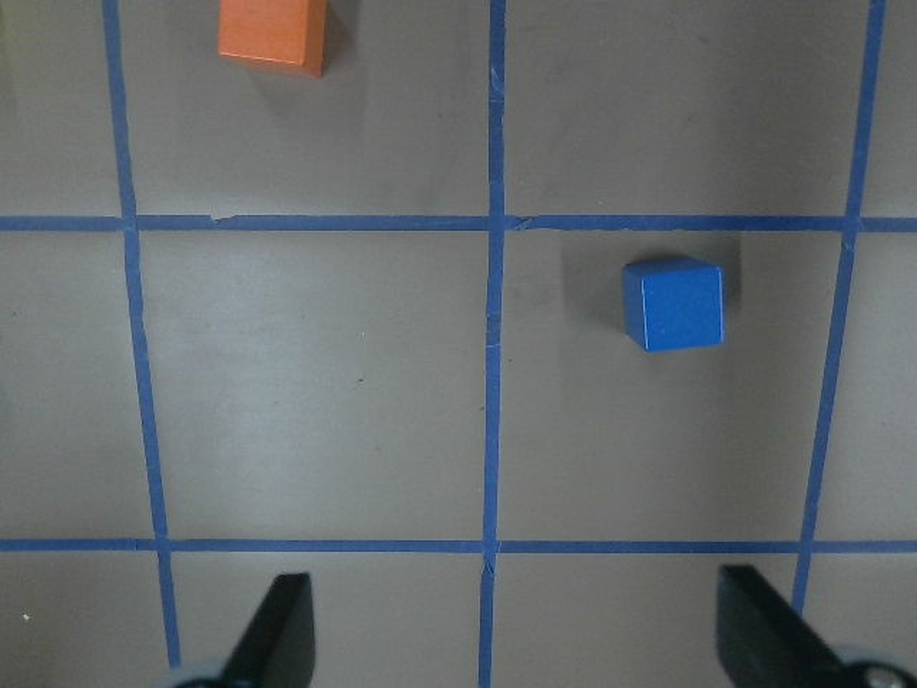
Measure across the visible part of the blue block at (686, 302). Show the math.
True span ~ 6.2 cm
Edges: (624, 308), (723, 300)
Span in pixels = sqrt((723 - 624)**2 + (308 - 300)**2) = 99 px
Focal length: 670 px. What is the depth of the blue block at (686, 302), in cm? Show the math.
Distance = focal length * true span / span in pixels = 670 * 6.2 / 99 = 42.0 cm
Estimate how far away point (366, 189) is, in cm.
44.2
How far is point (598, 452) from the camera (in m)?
0.48
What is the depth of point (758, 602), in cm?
12.6
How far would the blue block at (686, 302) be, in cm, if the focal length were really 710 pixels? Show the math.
Distance = focal length * true span / span in pixels = 710 * 6.2 / 99 = 44.5 cm
